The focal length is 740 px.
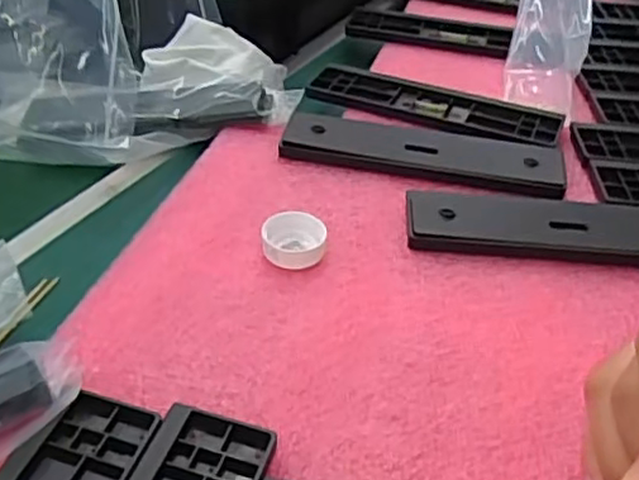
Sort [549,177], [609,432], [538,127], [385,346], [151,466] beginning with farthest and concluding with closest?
[538,127] → [549,177] → [385,346] → [151,466] → [609,432]

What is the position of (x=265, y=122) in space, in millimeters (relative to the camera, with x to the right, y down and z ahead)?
(-33, -72, 448)

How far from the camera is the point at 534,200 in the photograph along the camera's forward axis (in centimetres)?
40.2

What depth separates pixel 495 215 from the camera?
1.268 feet

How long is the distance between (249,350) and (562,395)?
0.422ft

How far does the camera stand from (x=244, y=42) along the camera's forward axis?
0.486 meters

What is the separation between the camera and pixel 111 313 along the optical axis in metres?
0.321

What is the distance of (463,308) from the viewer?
0.337 meters

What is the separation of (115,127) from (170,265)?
0.084m

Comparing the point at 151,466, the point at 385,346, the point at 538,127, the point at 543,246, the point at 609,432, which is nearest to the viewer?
the point at 609,432

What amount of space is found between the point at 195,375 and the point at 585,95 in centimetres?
33.8

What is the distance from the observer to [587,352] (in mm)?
320

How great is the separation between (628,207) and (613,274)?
5.0cm

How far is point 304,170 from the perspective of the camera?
41.9 centimetres

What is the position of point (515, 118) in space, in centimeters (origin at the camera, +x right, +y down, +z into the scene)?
(12.1, -7.5, 46.2)

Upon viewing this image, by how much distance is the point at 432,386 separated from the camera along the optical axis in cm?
30.0

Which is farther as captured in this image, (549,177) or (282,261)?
(549,177)

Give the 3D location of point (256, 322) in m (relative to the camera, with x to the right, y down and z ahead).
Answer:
(-0.028, 0.036, 0.324)

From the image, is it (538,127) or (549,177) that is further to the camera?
(538,127)

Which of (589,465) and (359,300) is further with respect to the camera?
(359,300)

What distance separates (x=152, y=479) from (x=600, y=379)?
151 millimetres

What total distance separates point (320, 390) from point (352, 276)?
0.233 ft

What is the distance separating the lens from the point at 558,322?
33.5cm
